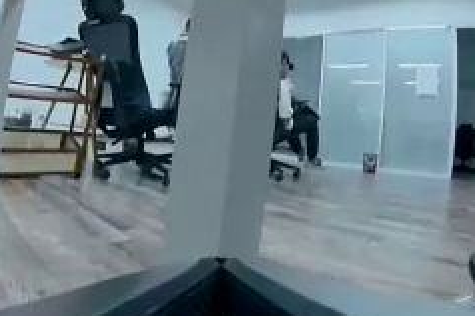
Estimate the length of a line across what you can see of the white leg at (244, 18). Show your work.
Actual size ~ 6.2 cm
Opposite edges: (192, 12), (281, 23)
Size in pixels = sqrt((281 - 192)**2 + (23 - 12)**2) = 90 px
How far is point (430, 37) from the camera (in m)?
4.146
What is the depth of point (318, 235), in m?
1.096
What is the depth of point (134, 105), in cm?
172.2
